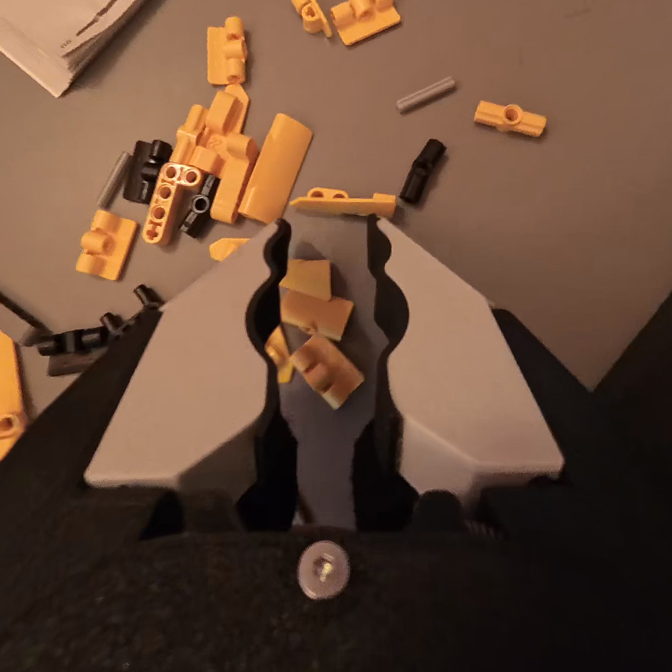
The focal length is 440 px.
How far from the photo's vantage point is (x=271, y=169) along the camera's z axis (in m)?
0.154

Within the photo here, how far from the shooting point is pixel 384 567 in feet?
0.180

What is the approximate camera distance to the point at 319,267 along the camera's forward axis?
15.6cm

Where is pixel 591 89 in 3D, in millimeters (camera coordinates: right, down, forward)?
(96, -93, 151)

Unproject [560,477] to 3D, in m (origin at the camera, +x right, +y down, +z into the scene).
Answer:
(0.032, 0.019, 0.068)

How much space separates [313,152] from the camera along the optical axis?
159 millimetres

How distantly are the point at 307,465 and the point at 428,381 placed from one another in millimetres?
96

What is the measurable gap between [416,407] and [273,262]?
0.057 metres

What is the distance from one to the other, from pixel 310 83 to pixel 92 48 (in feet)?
0.289

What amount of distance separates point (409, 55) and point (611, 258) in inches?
4.17

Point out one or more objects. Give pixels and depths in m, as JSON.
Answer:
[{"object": "flat yellow wedge", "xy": [344, 202], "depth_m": 0.151}]

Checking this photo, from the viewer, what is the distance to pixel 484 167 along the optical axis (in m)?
0.155

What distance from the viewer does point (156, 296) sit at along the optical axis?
0.539ft

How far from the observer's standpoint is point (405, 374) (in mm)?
81

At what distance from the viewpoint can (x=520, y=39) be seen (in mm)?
152
